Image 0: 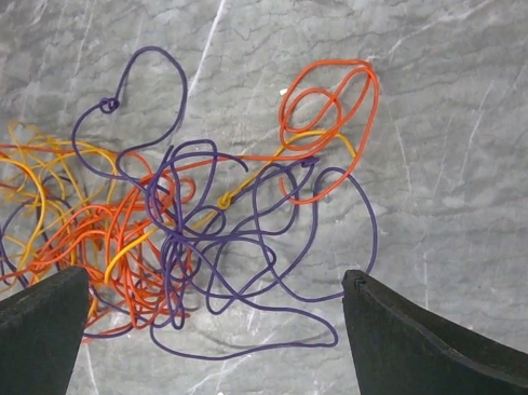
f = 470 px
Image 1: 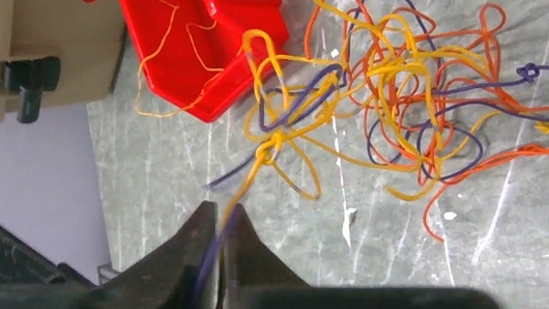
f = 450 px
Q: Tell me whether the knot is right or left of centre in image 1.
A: right
